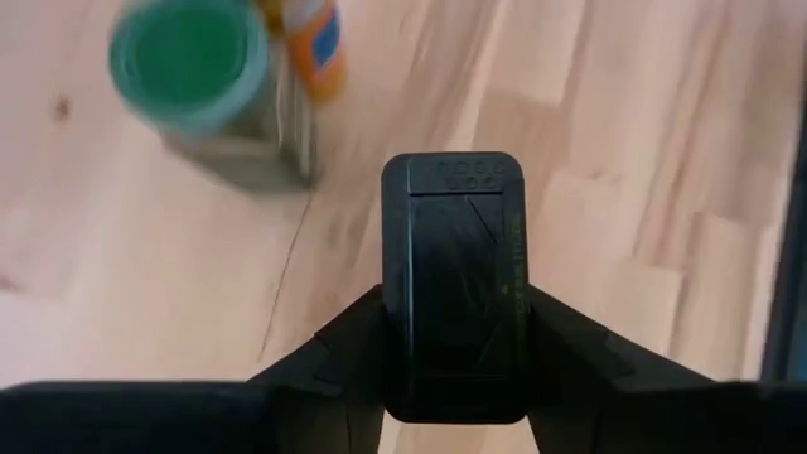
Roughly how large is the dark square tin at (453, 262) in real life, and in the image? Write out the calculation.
Actual size ≈ 5.6 cm
Opposite edges: (451, 153), (457, 423)
Apparent size = √((457 − 451)² + (423 − 153)²) = 270 px
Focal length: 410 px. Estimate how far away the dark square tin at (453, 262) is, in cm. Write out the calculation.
Depth = focal length × actual size / apparent size = 410 × 5.6 / 270 = 8.5 cm
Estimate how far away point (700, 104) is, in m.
0.24
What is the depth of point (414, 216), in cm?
8.8
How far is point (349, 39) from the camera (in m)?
0.23
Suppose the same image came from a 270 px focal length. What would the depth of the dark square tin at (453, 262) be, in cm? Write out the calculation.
Depth = focal length × actual size / apparent size = 270 × 5.6 / 270 = 5.6 cm
